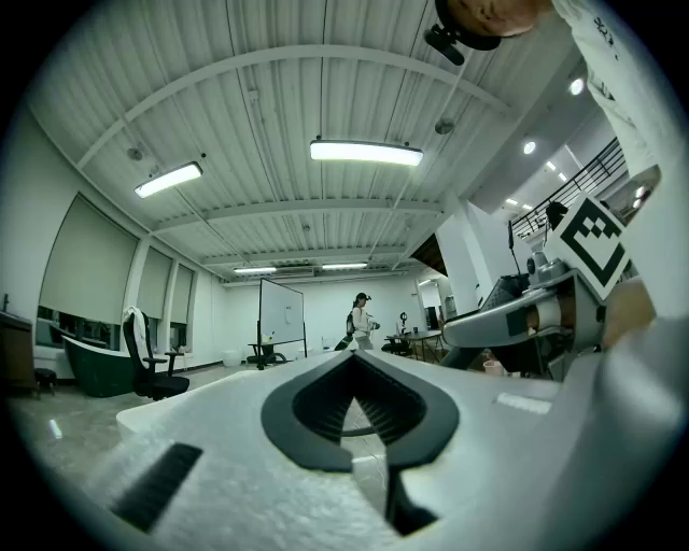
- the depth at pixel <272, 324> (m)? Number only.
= 2.09
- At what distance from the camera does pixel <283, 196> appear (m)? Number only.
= 2.24
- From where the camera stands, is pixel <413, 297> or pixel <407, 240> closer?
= pixel <407, 240>
